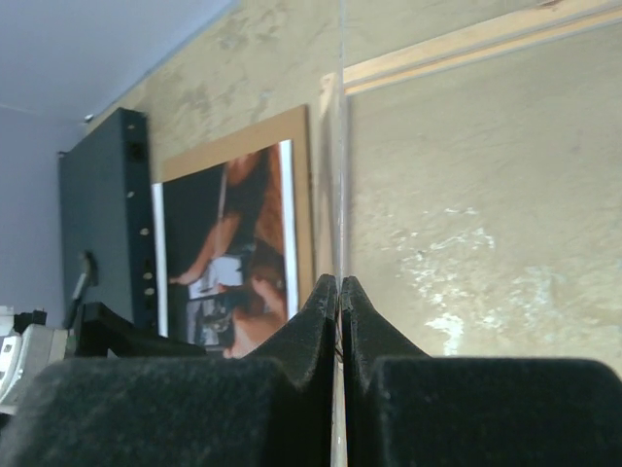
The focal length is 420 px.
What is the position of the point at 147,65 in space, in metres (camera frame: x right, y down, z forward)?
(-0.270, -0.278, 0.724)

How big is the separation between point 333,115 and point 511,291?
24.5cm

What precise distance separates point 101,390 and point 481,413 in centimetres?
2.9

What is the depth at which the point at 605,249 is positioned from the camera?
0.265m

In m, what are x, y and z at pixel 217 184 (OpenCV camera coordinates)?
(-0.122, -0.064, 0.568)

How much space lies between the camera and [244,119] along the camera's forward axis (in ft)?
1.762

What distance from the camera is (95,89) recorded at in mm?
816

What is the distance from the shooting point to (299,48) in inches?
18.68

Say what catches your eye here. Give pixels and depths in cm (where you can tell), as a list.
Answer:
- thin clear pane (342, 146)
- black board (104, 214): 71.4 cm

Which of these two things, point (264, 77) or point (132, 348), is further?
point (264, 77)

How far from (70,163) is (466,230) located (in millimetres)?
772

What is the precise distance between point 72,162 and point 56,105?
142 millimetres

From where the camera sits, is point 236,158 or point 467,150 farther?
point 236,158

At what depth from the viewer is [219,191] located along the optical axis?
0.565 meters

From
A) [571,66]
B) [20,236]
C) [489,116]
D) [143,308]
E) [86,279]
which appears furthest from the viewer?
[20,236]

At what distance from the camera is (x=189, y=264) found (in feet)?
1.994

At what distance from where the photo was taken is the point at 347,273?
415 mm

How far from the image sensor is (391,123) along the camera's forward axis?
386 millimetres
